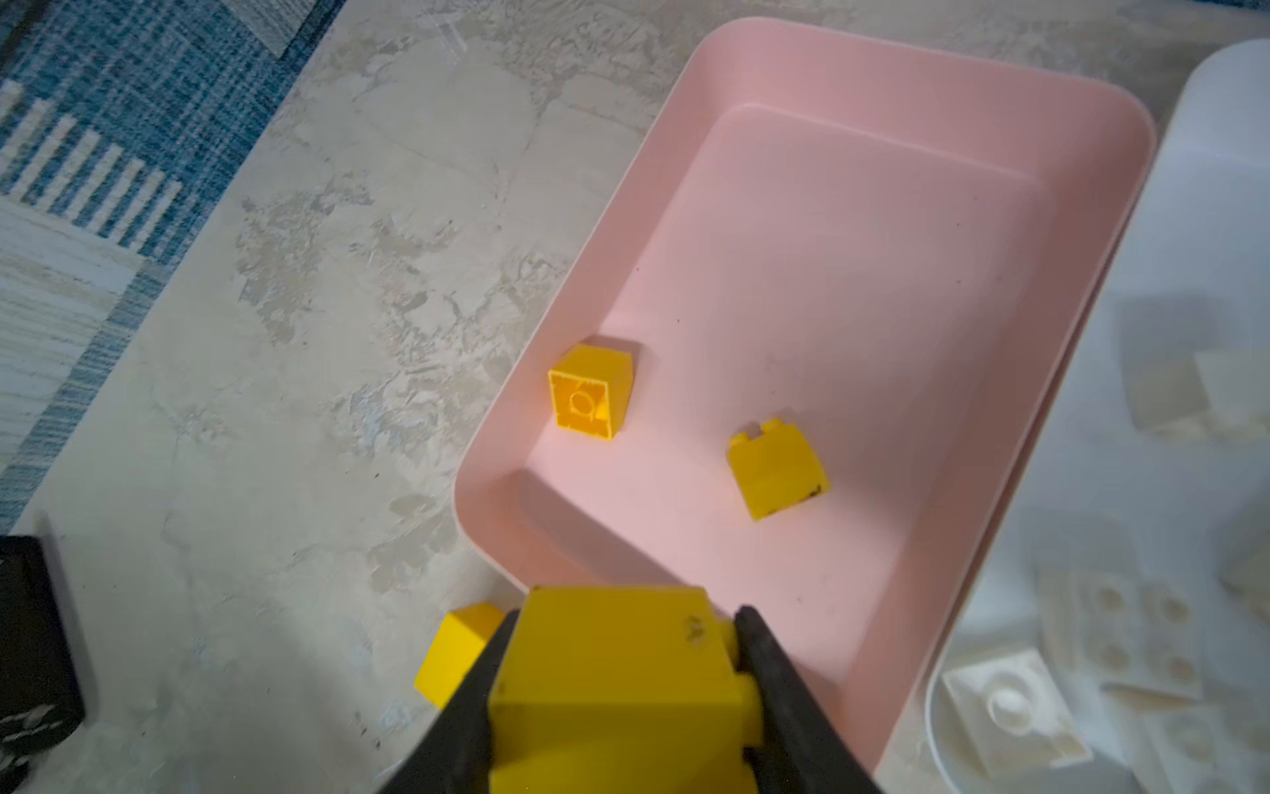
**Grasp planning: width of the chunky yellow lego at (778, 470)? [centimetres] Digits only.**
3.2

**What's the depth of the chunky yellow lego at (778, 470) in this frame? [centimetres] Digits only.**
17.8

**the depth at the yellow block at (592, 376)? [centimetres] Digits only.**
20.5

